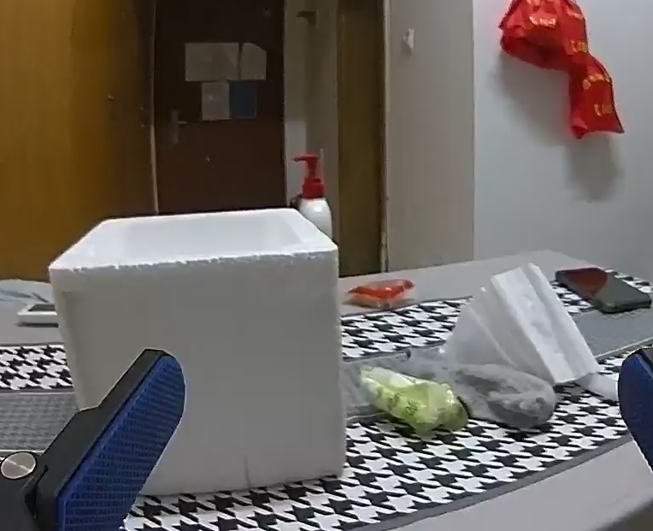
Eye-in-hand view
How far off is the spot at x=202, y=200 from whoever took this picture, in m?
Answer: 4.090 metres
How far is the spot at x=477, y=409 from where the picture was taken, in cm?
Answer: 41.3 centimetres
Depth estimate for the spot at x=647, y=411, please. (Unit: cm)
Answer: 9.4 centimetres
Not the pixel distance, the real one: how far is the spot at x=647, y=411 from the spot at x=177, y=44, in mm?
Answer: 4225 millimetres
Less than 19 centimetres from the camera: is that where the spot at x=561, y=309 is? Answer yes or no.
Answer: no
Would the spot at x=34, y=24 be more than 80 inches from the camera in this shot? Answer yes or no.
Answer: no
